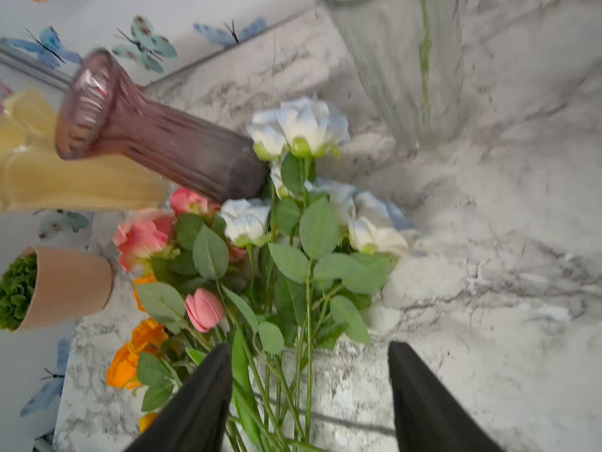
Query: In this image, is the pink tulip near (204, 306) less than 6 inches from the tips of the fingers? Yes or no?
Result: no
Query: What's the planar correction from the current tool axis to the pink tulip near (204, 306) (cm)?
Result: left: 11.1, down: 14.1
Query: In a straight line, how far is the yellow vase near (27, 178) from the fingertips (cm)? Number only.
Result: 36.5
